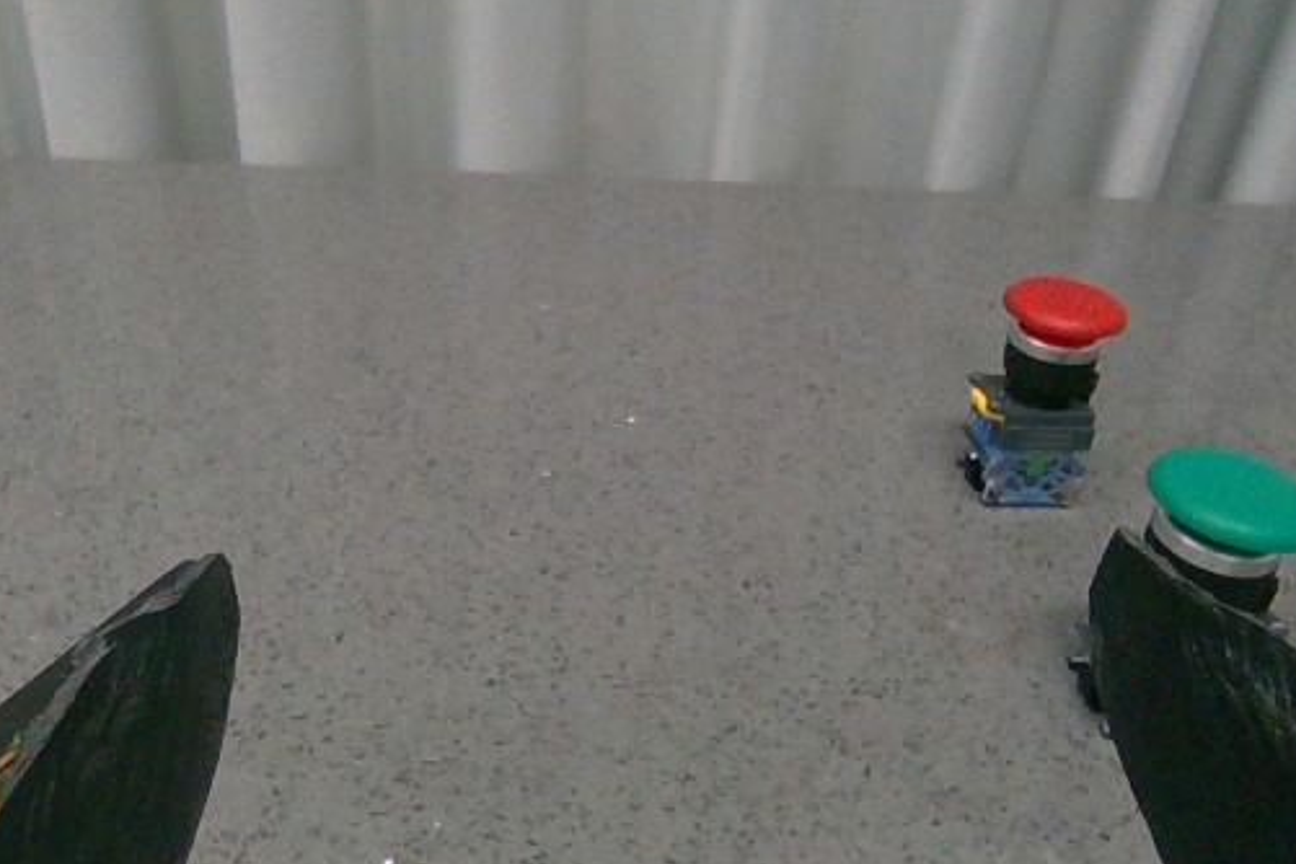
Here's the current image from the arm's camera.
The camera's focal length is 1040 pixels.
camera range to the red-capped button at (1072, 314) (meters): 0.34
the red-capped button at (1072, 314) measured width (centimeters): 4
